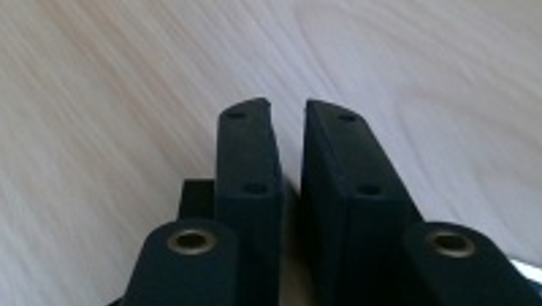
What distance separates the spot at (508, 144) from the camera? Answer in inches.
4.7
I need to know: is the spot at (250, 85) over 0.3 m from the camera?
No.
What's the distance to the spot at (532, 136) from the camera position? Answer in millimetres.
120
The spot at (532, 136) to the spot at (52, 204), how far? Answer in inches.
3.7
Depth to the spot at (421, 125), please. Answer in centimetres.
12.0
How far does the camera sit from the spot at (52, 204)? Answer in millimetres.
109
